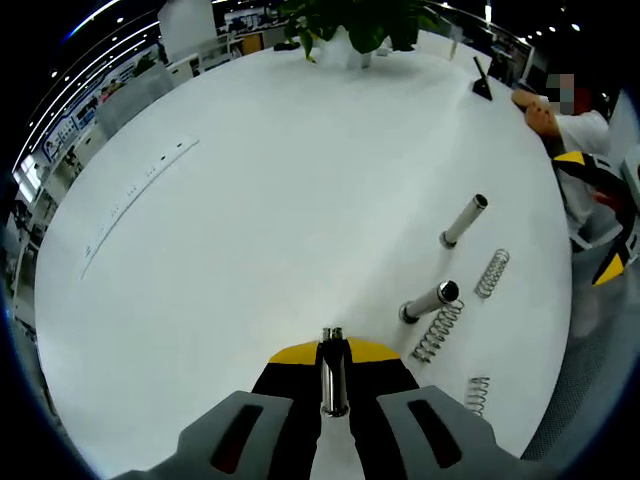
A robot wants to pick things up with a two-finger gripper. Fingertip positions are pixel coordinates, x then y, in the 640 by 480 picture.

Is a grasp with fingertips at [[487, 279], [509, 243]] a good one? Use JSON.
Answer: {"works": false, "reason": "finger_hits_object"}

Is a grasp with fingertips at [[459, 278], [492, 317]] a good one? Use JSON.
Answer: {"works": false, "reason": "misses"}

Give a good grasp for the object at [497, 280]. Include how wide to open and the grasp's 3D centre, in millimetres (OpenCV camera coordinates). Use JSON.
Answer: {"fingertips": [[485, 251], [509, 275]], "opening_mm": 38, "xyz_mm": [164, 20, 156]}

